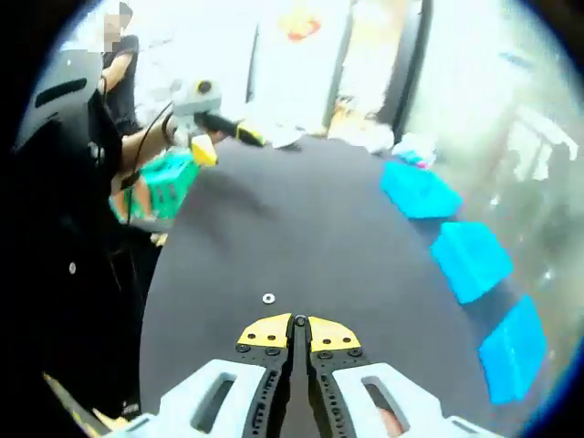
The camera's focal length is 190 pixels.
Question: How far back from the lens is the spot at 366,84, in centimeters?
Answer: 128.3

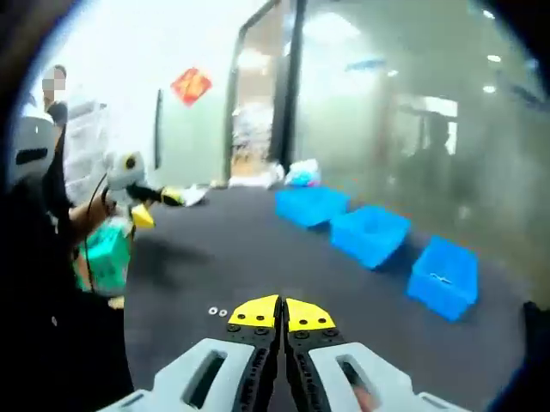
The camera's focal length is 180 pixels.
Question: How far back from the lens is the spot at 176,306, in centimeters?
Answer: 17.8

